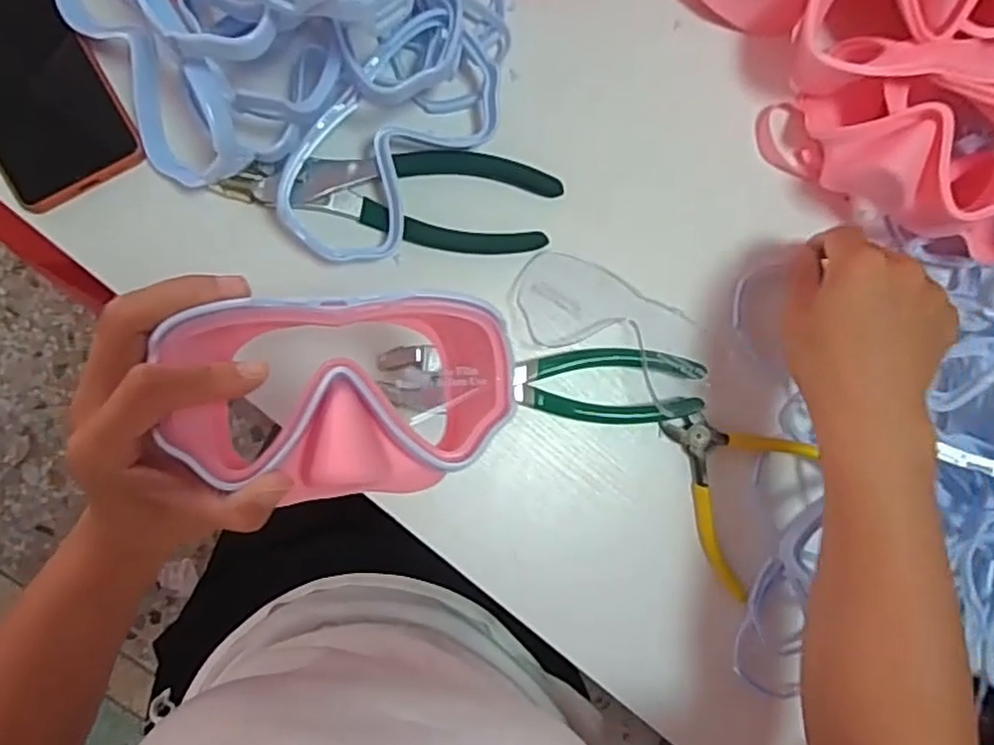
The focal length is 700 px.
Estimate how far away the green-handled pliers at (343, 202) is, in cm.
40.5
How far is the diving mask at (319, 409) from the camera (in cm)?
29.6
